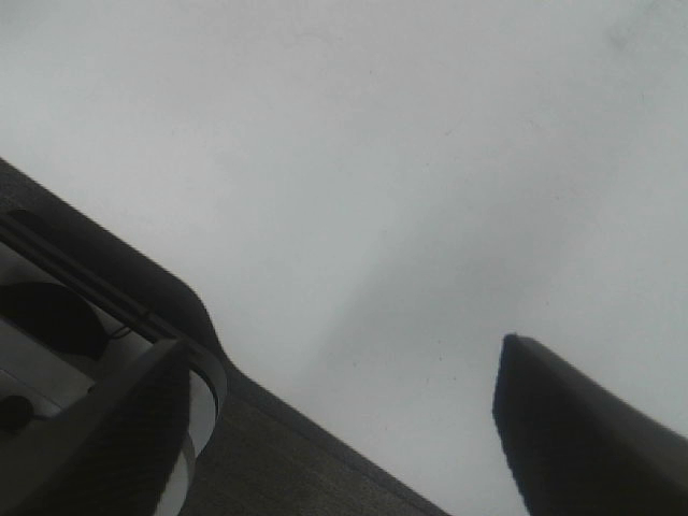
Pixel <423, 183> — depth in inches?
12.9 inches.
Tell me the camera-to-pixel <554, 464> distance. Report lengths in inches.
3.8 inches.
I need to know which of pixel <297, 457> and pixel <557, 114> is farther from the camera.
Pixel <297, 457>.
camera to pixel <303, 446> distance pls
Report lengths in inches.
47.7 inches.
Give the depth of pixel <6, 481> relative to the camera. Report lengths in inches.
2.6 inches.
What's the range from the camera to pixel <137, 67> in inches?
12.3 inches.
